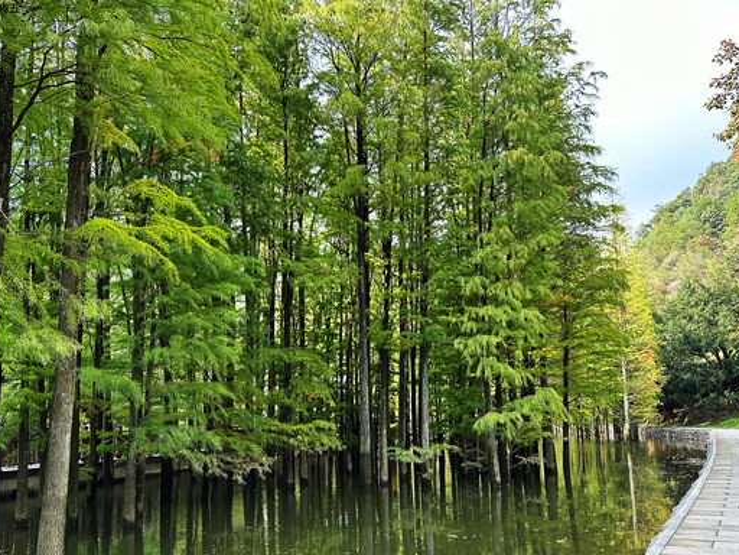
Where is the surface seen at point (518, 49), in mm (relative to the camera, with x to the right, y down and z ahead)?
(4585, -6968, 16218)

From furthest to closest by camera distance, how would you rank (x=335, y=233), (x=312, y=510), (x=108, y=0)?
(x=335, y=233) > (x=312, y=510) > (x=108, y=0)

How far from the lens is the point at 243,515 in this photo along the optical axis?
14.7 m

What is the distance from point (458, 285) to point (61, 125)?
12.5 meters

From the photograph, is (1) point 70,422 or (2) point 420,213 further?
(2) point 420,213

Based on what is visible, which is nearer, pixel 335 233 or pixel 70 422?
pixel 70 422

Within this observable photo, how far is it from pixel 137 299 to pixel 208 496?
8.58 m

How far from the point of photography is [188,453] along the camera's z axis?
11.7 metres

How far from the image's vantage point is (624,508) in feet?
41.7

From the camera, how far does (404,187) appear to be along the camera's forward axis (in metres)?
16.9

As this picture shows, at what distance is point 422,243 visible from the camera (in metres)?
17.3

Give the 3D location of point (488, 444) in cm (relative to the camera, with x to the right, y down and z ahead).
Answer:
(365, 509, 1619)

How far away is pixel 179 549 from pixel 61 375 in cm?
519

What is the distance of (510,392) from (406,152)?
10615mm

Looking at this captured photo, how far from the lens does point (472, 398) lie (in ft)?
62.0

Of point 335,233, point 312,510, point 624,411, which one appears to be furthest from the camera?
point 624,411

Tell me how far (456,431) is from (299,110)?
1249 centimetres

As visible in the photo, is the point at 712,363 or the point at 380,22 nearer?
the point at 380,22

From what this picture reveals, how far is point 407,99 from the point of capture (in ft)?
54.5

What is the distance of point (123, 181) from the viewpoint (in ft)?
40.7

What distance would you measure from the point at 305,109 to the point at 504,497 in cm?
1360

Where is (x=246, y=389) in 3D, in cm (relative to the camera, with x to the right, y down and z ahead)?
(-361, 328, 1562)

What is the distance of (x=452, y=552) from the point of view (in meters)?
9.41
